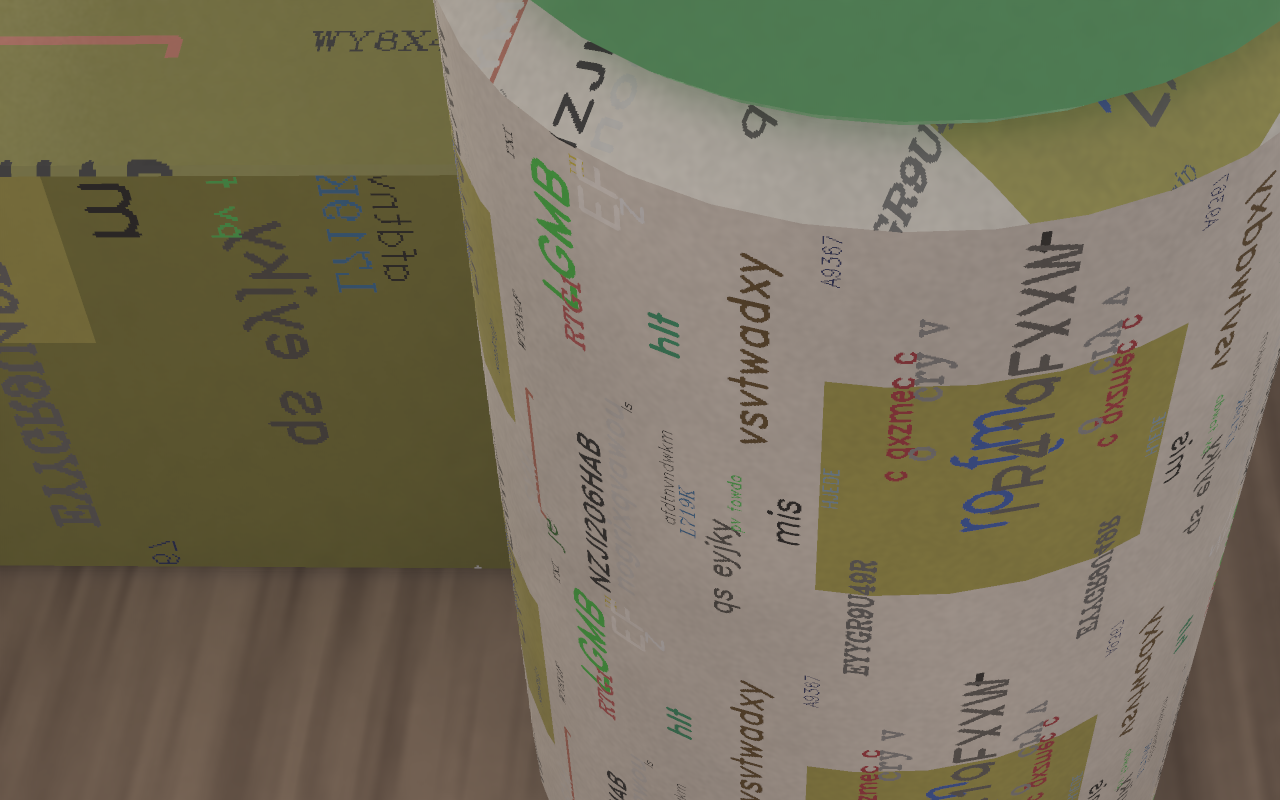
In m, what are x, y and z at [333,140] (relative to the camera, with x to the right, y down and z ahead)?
(-0.032, -0.027, 0.217)

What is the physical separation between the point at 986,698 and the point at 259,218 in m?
0.093

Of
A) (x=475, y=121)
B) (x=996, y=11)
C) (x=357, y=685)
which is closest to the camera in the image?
(x=996, y=11)

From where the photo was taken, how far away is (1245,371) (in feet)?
0.540

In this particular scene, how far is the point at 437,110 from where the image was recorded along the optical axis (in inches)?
8.66

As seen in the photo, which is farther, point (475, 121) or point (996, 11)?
point (475, 121)

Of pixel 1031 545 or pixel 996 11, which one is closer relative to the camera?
pixel 996 11

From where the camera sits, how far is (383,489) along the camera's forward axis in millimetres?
253

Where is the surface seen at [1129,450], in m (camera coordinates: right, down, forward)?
(0.038, 0.004, 0.159)

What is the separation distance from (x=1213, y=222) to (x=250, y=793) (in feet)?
0.477

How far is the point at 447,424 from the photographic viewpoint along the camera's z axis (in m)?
0.244

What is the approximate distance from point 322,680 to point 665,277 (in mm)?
124

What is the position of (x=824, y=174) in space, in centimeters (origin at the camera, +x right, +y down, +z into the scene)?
(1.2, -1.5, 13.7)

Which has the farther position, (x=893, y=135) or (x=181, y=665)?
(x=181, y=665)

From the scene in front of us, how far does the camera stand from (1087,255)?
0.459 feet

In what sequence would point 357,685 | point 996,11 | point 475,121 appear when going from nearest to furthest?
point 996,11
point 475,121
point 357,685

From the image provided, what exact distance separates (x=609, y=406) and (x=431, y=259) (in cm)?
6.6

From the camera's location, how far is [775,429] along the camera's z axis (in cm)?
15.4

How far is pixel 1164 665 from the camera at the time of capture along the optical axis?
0.194 meters

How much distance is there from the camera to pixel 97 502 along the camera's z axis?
257 mm

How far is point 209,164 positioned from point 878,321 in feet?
0.317

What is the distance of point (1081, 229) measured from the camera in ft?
0.452
